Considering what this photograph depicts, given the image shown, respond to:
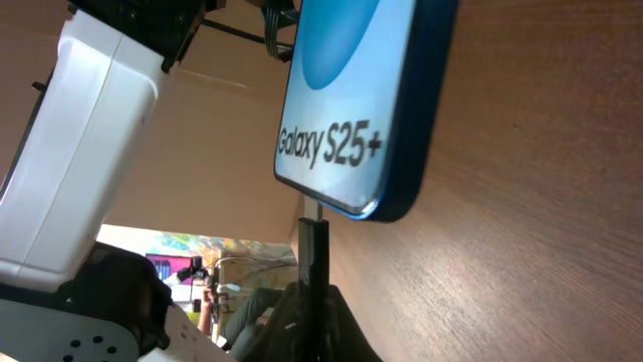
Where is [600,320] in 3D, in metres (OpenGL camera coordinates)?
(0.193, -0.096, -0.221)

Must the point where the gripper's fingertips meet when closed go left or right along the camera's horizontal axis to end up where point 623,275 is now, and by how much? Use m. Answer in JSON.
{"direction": "right", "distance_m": 0.201}

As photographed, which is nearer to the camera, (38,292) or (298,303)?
(298,303)

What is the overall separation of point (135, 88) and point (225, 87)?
0.573m

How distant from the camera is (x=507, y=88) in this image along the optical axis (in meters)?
0.316

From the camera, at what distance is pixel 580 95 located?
0.253 m

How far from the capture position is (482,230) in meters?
0.320

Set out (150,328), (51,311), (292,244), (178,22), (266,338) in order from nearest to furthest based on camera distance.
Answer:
(266,338) → (178,22) → (51,311) → (150,328) → (292,244)

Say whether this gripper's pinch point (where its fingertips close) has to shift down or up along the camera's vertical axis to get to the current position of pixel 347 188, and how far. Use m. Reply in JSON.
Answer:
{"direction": "up", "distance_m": 0.033}

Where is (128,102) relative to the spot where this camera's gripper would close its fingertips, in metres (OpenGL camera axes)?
(-0.116, 0.083, -0.103)

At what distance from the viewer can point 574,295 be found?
0.778 feet

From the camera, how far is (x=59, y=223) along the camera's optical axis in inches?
8.16

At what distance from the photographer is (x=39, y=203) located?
0.658 feet

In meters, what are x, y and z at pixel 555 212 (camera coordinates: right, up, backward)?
(0.189, -0.026, -0.258)

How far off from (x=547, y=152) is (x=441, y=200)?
12.8cm

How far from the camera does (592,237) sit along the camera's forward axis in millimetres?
232

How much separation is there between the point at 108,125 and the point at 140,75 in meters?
0.037

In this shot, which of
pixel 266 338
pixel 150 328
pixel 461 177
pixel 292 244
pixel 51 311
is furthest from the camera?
pixel 292 244

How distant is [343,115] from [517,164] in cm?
28.4

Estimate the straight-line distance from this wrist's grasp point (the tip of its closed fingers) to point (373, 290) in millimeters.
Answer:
421

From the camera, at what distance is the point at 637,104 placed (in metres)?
0.219

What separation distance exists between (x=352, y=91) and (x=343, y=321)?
0.049 m

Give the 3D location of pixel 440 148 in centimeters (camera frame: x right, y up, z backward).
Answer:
(14.7, 3.8, -39.4)

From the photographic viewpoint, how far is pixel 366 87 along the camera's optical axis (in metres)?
0.063

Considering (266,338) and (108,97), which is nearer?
(266,338)

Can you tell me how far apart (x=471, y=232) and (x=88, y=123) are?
1.108 feet

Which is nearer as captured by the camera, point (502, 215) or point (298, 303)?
point (298, 303)
